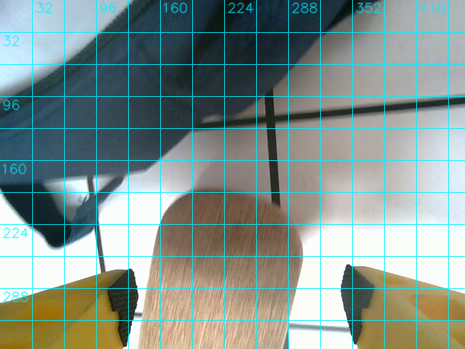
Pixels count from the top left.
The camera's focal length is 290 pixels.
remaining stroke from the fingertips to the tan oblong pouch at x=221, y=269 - 0.8 inches
